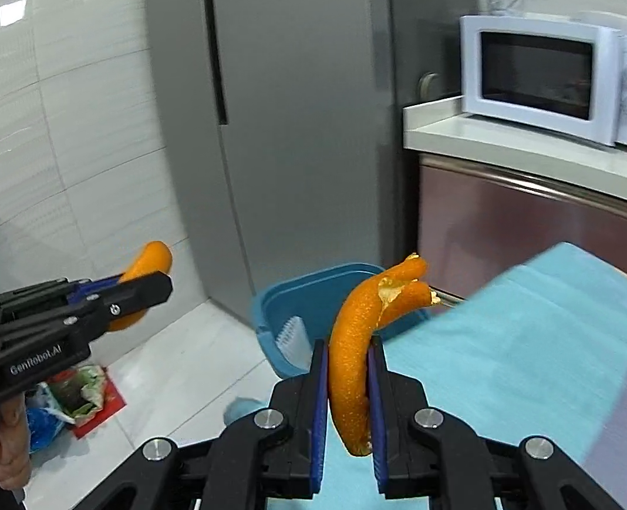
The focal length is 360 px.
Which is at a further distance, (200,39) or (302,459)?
(200,39)

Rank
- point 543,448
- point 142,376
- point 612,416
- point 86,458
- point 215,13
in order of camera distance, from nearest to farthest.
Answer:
point 543,448 < point 612,416 < point 215,13 < point 86,458 < point 142,376

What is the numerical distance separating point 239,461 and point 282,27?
776 millimetres

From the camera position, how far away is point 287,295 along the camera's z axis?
49.7cm

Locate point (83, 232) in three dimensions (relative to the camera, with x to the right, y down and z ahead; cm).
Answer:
(-82.5, -8.2, 109.8)

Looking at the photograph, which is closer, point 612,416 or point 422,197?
point 612,416

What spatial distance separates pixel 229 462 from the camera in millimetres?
63

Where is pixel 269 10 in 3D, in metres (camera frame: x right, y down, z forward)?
(-0.105, -0.522, 0.641)

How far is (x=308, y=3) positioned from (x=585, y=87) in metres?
0.552

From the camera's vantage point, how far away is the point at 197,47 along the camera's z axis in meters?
0.851

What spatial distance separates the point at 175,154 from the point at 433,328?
115.4 centimetres

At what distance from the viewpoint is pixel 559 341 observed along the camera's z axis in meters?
0.257

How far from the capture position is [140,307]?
215 millimetres

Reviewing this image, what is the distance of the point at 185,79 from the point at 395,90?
67.1 cm

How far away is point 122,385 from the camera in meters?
1.209

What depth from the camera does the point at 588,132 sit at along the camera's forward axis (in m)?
0.504

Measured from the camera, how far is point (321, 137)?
717mm

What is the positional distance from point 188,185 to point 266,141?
50.1cm

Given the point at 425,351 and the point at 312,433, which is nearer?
the point at 312,433

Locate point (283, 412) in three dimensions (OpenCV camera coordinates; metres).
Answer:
(-0.008, 0.038, 0.082)

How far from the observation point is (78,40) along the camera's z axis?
0.835 m

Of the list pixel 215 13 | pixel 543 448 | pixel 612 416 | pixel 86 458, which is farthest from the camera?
pixel 86 458

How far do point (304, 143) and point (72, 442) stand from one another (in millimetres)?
1284
